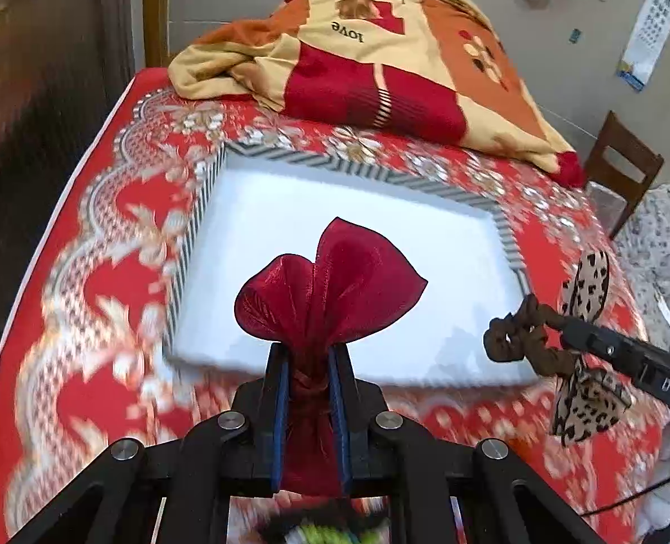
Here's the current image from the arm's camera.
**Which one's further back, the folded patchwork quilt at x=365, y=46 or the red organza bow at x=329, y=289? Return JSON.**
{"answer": "folded patchwork quilt"}

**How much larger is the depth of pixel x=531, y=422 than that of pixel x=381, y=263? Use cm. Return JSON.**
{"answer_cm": 14.2}

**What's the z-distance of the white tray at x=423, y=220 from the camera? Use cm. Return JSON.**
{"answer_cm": 38.1}

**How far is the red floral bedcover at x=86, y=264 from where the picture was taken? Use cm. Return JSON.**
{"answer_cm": 24.8}

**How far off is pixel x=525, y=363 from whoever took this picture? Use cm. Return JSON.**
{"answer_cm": 31.1}

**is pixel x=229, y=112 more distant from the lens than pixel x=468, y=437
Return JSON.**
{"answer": true}

